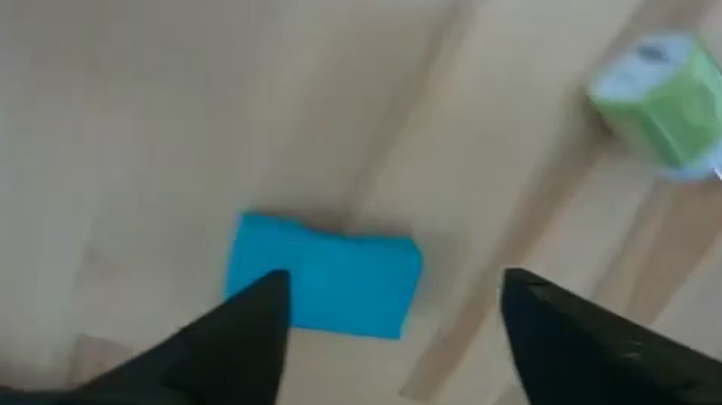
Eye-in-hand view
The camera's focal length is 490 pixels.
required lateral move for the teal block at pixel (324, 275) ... left
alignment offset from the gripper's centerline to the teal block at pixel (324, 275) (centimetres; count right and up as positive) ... -2.1, -2.4
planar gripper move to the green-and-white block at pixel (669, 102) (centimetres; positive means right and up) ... 8.1, 3.5
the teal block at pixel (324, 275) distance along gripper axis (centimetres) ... 4.9
